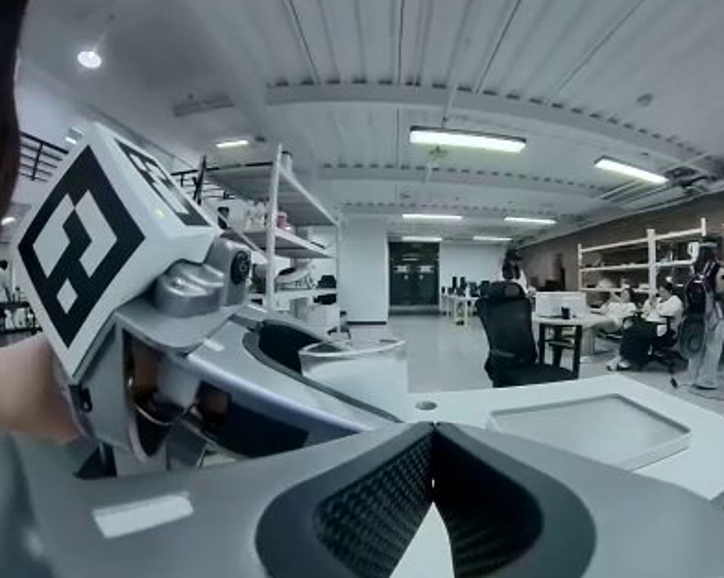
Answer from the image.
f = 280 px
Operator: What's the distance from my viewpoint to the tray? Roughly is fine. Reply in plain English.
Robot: Looks like 0.4 metres.
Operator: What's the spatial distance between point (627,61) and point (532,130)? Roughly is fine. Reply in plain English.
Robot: Just about 1.2 metres.
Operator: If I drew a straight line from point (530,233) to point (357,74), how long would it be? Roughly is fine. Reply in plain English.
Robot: They're about 4.0 metres apart.
